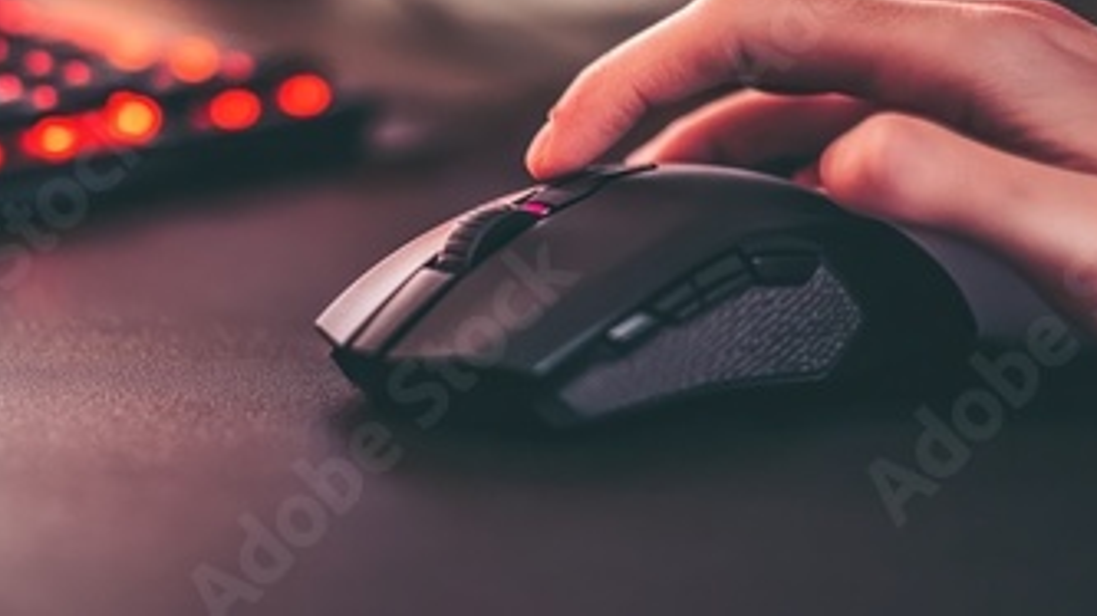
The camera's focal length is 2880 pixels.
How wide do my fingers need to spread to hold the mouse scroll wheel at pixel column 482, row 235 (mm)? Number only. 7
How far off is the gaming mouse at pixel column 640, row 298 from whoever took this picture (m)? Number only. 0.473
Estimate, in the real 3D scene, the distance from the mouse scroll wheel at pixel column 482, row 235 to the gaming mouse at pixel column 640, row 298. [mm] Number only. 33
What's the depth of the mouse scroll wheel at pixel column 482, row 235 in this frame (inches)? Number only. 19.3
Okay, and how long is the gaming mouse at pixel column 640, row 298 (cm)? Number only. 11.5
